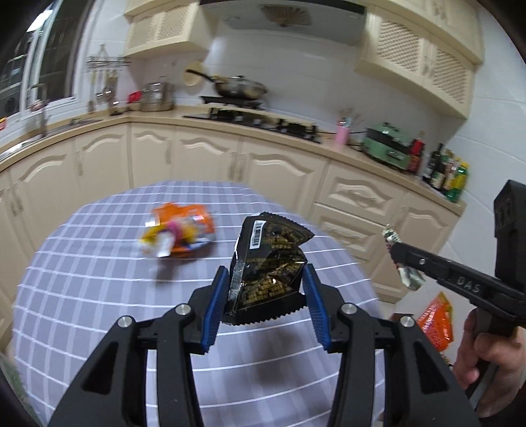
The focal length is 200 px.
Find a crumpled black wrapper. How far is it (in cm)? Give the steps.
Pixel: (268, 266)
Endpoints: (230, 265), (301, 277)
Apparent size = √((301 − 230)² + (277 − 265)²) = 72 px
Actual size ≈ 4.4 cm
Distance = focal length × actual size / apparent size = 200 × 4.4 / 72 = 12.2 cm
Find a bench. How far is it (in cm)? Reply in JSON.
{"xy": [98, 295], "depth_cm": 17.5}
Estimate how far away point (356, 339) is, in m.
0.061
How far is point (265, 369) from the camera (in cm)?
16.1
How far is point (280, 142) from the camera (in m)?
0.852
